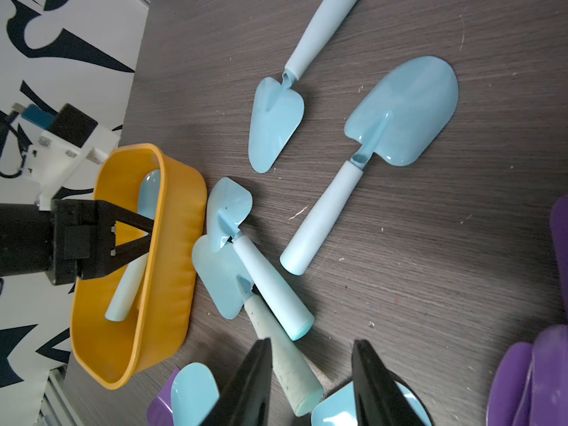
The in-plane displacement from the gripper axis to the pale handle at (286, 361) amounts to 0.02 m to the left and 0.09 m down.
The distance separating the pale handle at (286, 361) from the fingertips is 0.11 m.
